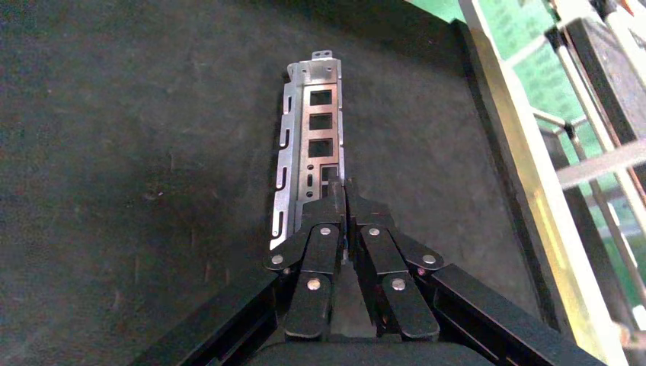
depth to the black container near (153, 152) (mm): 153
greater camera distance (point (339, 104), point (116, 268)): point (339, 104)
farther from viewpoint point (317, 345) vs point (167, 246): point (167, 246)
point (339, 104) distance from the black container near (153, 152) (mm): 100
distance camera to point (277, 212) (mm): 170
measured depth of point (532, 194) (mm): 336
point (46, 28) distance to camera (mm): 142
